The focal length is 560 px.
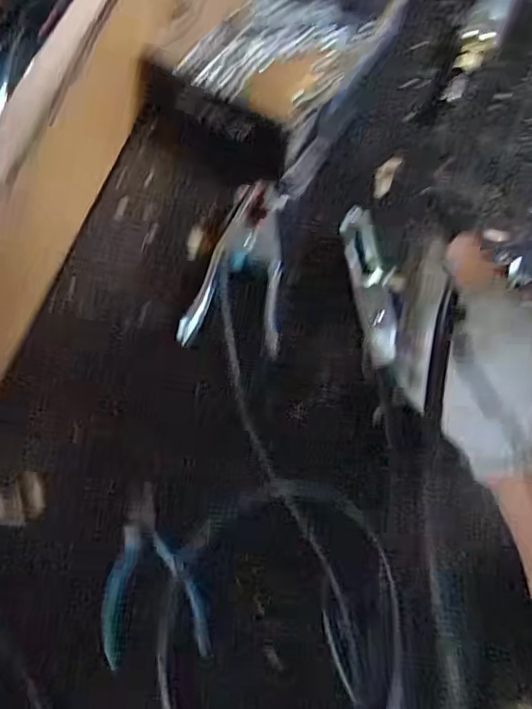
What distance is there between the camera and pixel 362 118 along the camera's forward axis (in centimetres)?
58.2

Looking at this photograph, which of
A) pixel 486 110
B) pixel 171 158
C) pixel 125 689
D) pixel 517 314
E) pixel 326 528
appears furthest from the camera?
pixel 486 110

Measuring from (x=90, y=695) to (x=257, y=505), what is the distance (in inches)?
6.64

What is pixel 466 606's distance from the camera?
417mm

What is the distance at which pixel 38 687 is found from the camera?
37.7cm

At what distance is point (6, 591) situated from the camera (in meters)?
0.409

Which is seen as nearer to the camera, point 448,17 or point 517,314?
point 517,314

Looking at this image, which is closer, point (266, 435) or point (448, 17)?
point (266, 435)

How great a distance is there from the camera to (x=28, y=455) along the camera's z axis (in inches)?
18.64

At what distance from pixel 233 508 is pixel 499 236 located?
353 millimetres

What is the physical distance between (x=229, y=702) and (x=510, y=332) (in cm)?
30.7

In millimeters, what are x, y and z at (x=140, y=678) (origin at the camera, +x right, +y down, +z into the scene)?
(-86, 222, 386)

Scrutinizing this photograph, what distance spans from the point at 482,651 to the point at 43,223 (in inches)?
19.59

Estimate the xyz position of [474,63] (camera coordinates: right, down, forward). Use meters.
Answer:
(0.216, -0.302, 0.585)

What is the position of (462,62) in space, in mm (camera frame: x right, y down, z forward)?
(205, -305, 588)

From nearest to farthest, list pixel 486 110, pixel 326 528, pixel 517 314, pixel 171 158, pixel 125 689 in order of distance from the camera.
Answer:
pixel 517 314, pixel 125 689, pixel 326 528, pixel 171 158, pixel 486 110

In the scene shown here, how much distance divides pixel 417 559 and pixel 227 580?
14.5 cm

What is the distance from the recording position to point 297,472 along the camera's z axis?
454 millimetres

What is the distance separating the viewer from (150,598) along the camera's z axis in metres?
0.409

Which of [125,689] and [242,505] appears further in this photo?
[242,505]

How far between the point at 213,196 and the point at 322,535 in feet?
1.070

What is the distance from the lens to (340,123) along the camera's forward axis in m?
0.576

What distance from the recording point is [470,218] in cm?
53.8
